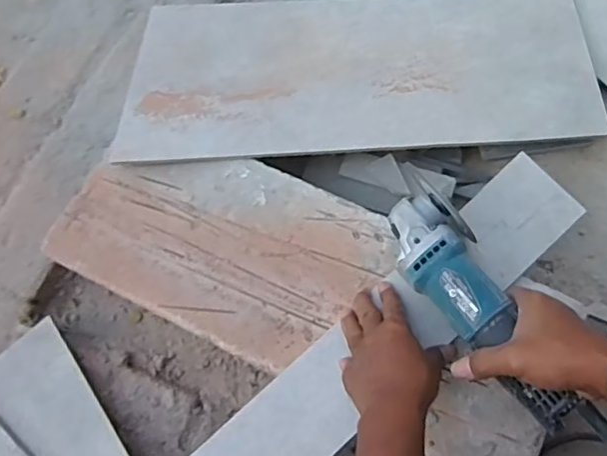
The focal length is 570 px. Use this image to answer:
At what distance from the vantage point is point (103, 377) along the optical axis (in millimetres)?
770

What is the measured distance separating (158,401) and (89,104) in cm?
41.3

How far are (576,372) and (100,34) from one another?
0.794 metres

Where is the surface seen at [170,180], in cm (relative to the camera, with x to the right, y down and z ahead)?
(-14.9, -6.0, 73.0)

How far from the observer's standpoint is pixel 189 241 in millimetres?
702

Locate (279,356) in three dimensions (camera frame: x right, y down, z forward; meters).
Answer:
(-0.018, 0.133, 0.638)

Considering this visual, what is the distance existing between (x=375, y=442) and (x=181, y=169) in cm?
42.0

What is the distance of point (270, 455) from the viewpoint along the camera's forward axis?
60.8cm

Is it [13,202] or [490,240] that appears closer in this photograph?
[490,240]

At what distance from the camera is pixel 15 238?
2.762 feet

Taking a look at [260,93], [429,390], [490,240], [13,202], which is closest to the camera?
[429,390]

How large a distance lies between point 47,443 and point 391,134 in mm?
511

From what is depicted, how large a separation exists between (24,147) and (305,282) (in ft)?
1.540

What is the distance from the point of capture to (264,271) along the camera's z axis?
66.7 centimetres

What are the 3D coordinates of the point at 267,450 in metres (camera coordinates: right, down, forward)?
(-0.028, 0.217, 0.609)

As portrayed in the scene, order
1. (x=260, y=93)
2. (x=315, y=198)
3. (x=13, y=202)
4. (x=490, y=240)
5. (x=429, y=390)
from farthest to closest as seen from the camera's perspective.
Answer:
(x=13, y=202), (x=260, y=93), (x=315, y=198), (x=490, y=240), (x=429, y=390)

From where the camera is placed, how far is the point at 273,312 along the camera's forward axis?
2.134ft

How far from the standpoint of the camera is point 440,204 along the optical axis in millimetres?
551

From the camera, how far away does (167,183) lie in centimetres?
73.1

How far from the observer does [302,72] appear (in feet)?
2.466

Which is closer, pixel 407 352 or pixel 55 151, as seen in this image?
pixel 407 352

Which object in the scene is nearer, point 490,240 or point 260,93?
point 490,240

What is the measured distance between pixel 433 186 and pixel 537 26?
0.931 ft
